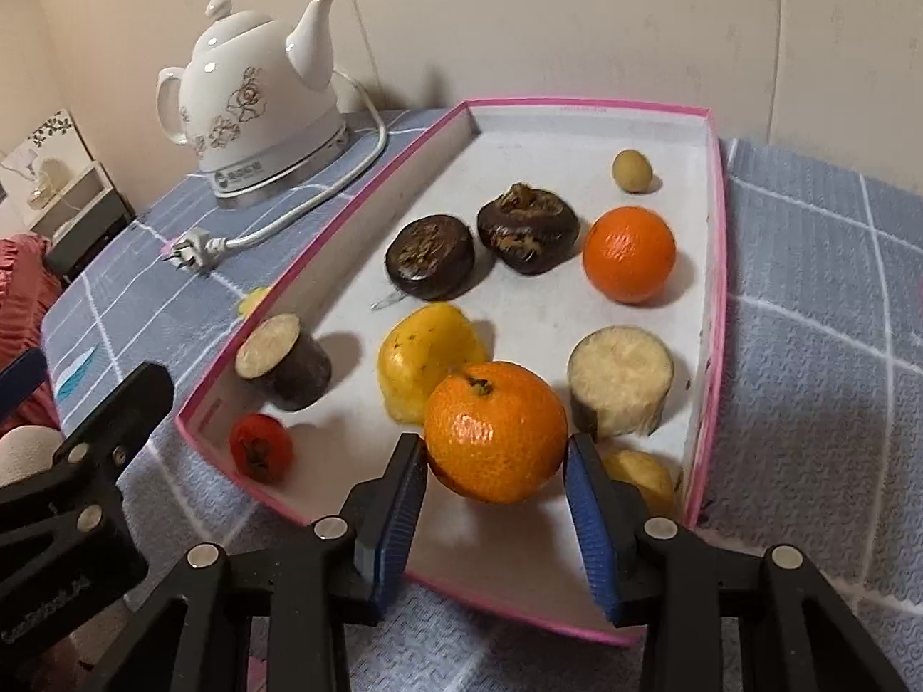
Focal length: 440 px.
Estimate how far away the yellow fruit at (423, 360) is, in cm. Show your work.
Real size ≈ 4.2 cm
Endpoints: (384, 400), (465, 318)
Size in the image = √((465 − 384)² + (400 − 318)²) = 115 px
Depth = focal length × real size / size in the image = 440 × 4.2 / 115 = 16.1 cm
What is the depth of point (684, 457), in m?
0.128
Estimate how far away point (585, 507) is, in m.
0.091
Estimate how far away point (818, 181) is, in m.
0.223
